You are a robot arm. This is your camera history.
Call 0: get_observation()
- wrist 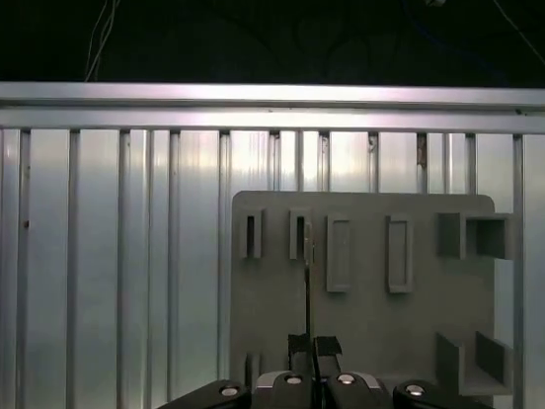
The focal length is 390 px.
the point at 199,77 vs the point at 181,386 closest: The point at 181,386
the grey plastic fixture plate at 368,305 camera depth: 302 mm
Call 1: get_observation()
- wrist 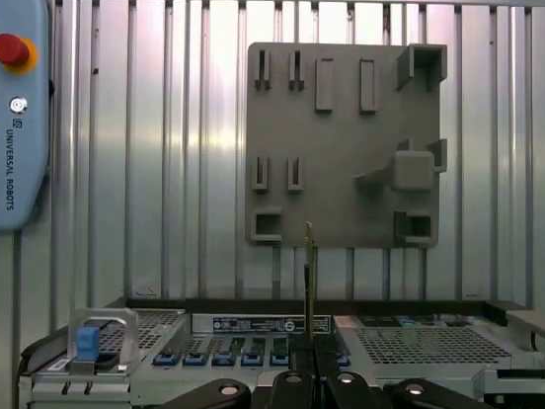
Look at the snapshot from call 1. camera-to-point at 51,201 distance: 427 mm
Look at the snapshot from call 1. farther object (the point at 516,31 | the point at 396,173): The point at 516,31
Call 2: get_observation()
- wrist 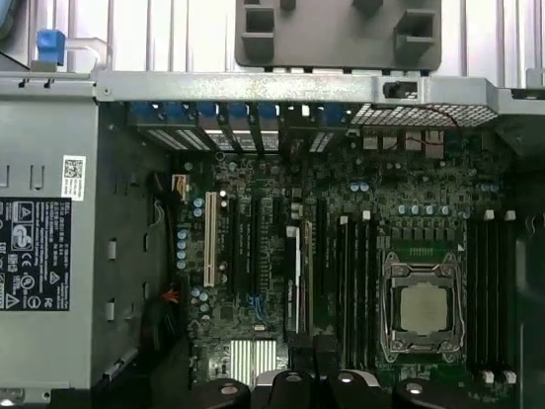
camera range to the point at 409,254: 366 mm
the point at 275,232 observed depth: 367 mm
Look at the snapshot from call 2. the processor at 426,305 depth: 356 mm
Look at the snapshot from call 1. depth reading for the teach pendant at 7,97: 393 mm
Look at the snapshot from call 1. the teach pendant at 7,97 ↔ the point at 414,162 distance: 390 mm
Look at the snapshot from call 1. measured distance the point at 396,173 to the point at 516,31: 289 mm
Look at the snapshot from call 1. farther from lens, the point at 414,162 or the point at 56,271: The point at 56,271
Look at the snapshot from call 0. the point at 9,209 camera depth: 316 mm
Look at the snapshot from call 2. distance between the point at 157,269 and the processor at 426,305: 245 mm
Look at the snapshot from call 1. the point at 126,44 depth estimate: 428 mm
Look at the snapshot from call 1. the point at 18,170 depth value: 393 mm
